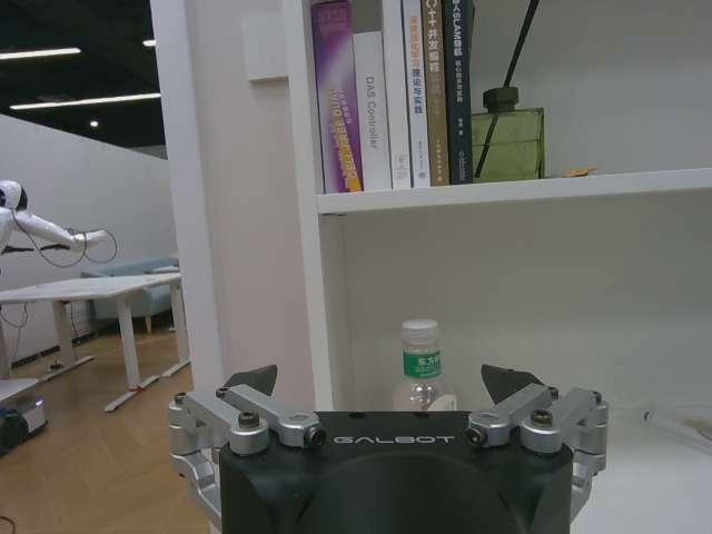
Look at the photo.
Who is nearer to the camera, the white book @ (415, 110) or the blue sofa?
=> Pretty sure it's the white book.
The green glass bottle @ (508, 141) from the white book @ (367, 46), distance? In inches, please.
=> Approximately 7.8 inches.
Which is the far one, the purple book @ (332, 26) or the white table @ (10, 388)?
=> The white table is more distant.
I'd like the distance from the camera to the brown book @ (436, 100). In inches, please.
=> About 18.0 inches from the camera.
